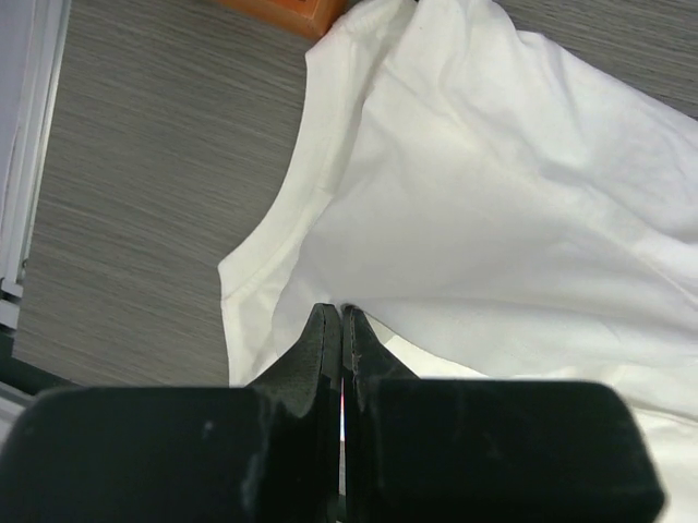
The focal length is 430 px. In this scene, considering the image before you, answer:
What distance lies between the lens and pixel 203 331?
0.316 m

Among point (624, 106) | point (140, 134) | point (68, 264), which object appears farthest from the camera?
point (68, 264)

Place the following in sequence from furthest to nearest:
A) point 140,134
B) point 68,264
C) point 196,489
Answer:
point 68,264, point 140,134, point 196,489

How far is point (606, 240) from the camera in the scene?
10.06 inches

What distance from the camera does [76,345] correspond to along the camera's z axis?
335mm

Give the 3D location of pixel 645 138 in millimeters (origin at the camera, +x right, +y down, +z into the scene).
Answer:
(173, -73, 249)

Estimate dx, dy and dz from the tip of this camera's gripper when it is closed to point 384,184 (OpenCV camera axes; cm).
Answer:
(2.5, -6.9, 12.5)

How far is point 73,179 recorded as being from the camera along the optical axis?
311 mm

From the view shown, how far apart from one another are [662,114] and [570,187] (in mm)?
64

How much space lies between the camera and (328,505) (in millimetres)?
81

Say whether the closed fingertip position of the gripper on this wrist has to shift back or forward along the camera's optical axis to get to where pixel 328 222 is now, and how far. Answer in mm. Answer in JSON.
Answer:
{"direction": "forward", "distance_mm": 133}

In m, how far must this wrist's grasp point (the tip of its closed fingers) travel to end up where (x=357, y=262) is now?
0.138

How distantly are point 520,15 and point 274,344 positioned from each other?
260 mm

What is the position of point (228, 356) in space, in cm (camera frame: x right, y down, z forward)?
(-8.8, 6.7, 30.8)

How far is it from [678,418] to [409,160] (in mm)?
240

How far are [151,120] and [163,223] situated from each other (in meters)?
0.072

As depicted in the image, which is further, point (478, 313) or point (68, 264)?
point (68, 264)

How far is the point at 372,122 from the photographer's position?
0.264 m

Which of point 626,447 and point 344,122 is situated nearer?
point 626,447

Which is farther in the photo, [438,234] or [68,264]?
[68,264]

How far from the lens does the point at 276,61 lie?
274 millimetres

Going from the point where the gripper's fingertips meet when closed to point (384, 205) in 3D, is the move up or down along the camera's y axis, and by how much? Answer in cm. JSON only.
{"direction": "up", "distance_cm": 5.6}

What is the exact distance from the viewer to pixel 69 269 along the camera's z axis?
0.324 m

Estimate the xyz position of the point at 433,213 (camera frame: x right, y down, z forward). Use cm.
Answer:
(5.3, -3.2, 27.3)

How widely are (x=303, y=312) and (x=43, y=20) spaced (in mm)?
277

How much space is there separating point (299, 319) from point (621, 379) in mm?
214

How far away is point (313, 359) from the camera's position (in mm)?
95
